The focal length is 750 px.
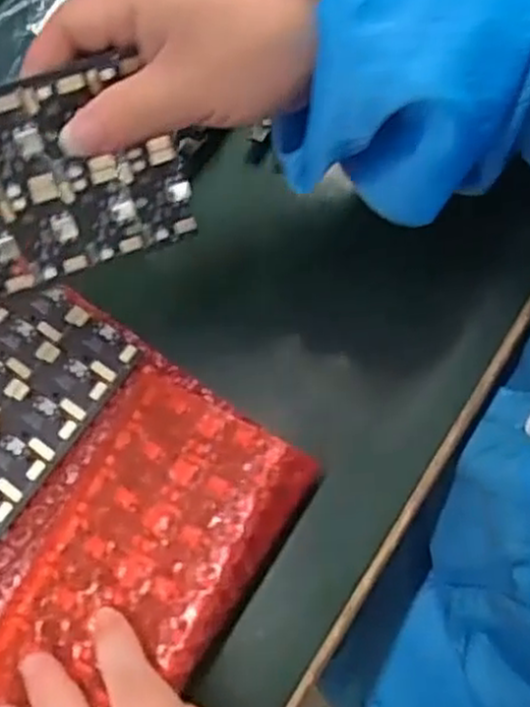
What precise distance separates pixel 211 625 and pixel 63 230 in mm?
168

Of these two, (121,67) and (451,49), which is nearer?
(451,49)

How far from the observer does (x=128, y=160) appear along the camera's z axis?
0.276 metres

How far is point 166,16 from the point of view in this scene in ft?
0.781

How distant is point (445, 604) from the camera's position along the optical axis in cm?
43.1

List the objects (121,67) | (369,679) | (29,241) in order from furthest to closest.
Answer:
(369,679)
(29,241)
(121,67)

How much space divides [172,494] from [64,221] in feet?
0.422

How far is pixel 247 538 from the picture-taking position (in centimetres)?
32.7

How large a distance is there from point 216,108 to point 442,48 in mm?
77

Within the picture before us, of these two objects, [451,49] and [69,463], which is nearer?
[451,49]

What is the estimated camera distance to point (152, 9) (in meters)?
0.238

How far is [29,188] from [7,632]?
0.608 ft

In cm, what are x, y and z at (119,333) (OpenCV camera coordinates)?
(-7.3, -1.1, 38.4)

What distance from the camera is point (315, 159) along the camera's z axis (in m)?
0.266

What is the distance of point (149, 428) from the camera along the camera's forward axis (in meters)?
0.351

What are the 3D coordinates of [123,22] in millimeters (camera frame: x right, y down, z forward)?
(-48, -111, 242)

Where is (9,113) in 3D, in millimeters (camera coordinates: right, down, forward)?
(-88, -83, 255)

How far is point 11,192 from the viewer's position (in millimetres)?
271

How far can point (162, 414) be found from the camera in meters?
0.352

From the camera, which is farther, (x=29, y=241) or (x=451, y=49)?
(x=29, y=241)

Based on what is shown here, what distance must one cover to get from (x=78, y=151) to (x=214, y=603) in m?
0.188

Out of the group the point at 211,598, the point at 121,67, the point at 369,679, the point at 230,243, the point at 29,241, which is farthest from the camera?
the point at 369,679

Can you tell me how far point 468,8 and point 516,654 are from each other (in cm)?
29.1
